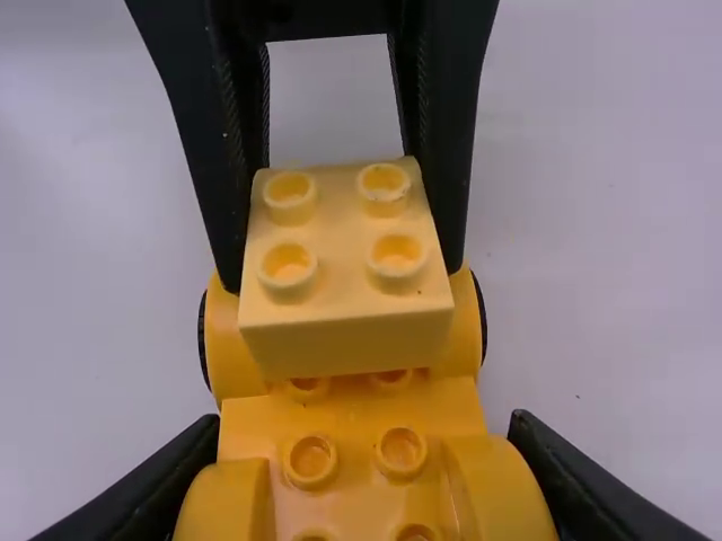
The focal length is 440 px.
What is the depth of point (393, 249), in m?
0.075
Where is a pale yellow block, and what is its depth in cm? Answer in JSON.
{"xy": [344, 254], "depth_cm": 7.4}
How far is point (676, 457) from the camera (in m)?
0.100
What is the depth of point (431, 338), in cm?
7.4
